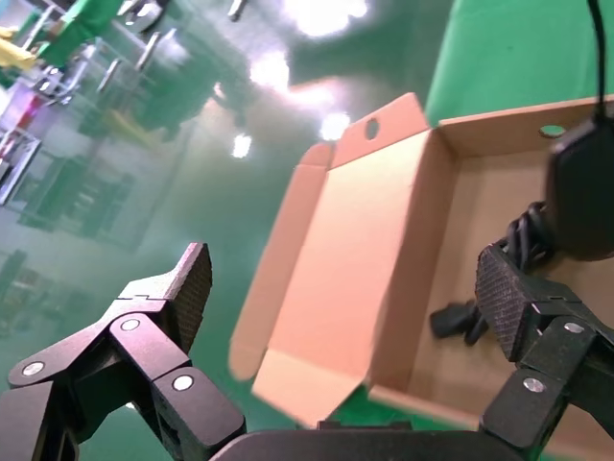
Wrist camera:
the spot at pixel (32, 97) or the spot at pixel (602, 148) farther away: spot at pixel (32, 97)
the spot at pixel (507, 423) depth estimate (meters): 0.074
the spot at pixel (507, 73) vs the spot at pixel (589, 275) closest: spot at pixel (589, 275)
